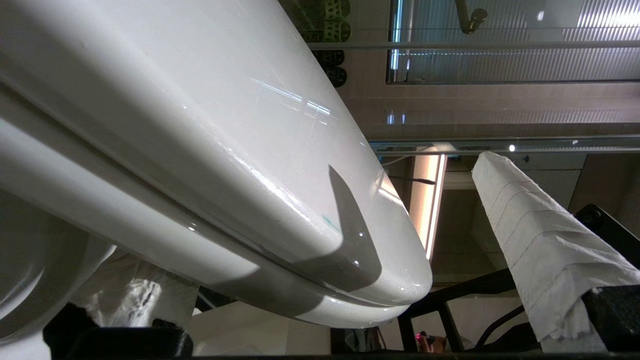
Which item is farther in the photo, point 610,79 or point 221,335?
point 610,79

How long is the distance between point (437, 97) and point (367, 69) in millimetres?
405

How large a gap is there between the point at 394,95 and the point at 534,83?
0.729 metres

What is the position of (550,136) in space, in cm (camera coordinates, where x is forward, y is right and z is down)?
(122.0, 86.5, -18.0)

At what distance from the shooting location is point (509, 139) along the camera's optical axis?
1.213m

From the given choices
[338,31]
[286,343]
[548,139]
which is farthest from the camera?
[338,31]

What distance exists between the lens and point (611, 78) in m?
1.673

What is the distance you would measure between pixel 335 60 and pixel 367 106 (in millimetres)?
301

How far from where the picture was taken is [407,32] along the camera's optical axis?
1.679 metres

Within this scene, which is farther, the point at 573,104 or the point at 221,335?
the point at 573,104

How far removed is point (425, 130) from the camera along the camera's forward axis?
126.5 centimetres

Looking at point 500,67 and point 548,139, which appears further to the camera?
point 500,67

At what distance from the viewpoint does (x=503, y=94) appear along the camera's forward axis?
1.713 meters

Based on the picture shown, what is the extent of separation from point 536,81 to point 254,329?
191.4cm

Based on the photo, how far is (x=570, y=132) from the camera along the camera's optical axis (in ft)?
4.094

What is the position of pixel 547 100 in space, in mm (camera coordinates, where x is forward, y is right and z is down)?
(1700, 1191, -440)

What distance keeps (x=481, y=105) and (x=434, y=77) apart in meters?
0.291

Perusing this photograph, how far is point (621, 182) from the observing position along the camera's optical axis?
1870 mm

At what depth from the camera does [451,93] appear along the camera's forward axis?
1738 millimetres

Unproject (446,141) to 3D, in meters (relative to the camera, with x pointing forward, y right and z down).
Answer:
(1.245, 0.480, -0.165)

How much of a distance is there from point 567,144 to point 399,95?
81.4cm

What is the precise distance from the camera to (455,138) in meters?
1.247

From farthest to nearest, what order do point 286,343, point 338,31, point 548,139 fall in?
point 338,31
point 548,139
point 286,343
